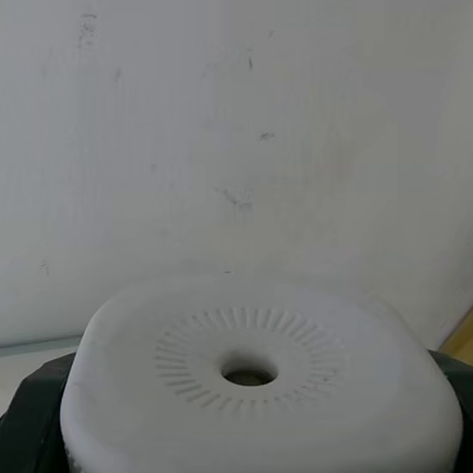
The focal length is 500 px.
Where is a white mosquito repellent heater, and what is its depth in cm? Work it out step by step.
Position in the image: (262, 428)
Edges: (66, 445), (458, 445)
Size in the image = 458 - 66 = 392 px
Physical size ≈ 5.0 cm
Distance = focal length * physical size / size in the image = 500 * 5.0 / 392 = 6.4 cm
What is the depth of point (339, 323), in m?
0.082
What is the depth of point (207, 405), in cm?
6.7
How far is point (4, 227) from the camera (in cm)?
20.9
